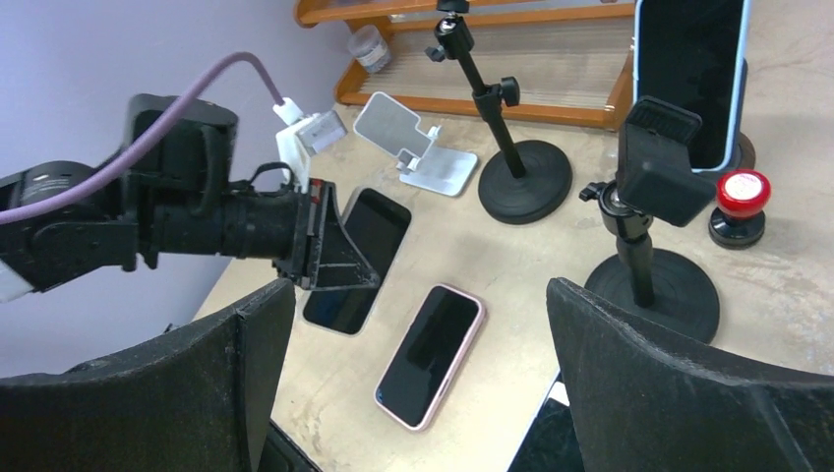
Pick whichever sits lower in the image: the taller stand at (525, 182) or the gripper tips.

The gripper tips.

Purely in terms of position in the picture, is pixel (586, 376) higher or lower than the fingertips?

Lower.

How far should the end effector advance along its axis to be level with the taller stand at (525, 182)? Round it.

About 28 cm.

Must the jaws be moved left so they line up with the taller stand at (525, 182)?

No.

